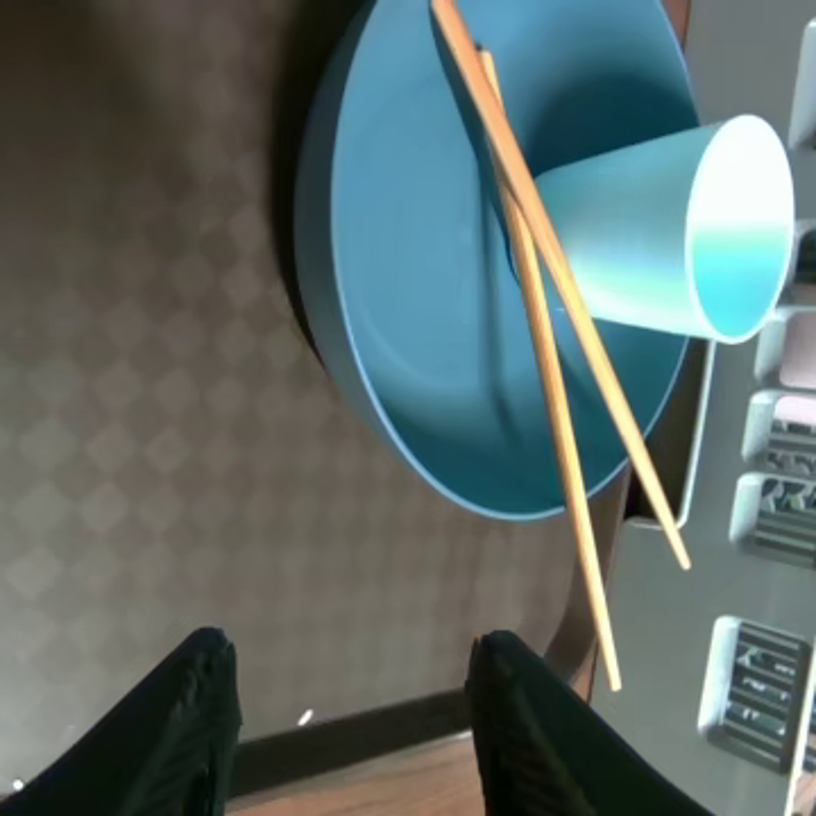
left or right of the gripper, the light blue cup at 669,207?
right
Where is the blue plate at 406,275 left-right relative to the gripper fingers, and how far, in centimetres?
2.1cm right
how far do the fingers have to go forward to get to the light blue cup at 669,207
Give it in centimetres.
approximately 16.6cm
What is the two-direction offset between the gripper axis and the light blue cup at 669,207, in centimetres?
10.2cm right / 2.8cm up
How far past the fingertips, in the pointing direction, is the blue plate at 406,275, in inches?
approximately 7.6in
